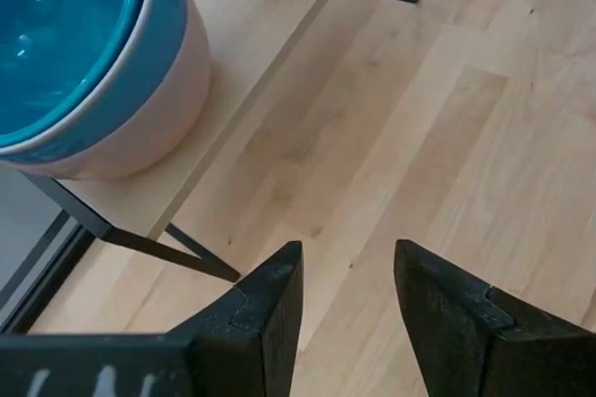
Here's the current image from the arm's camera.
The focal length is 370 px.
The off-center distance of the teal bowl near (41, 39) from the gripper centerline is 0.20 m left.
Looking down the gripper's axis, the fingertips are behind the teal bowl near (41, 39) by 0.17 m.
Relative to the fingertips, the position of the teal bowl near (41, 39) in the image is higher.
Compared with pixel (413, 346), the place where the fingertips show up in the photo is higher.
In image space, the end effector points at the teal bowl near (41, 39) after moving up.
